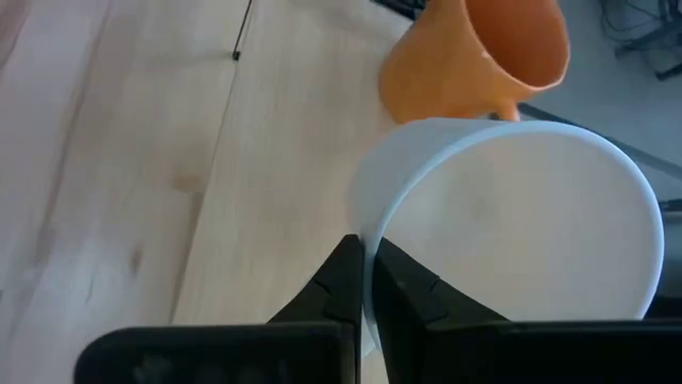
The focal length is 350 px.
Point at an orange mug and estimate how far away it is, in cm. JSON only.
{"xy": [480, 54], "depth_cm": 17.6}
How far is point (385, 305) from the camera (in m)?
0.09
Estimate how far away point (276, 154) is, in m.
0.22
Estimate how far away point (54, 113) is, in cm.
29.6
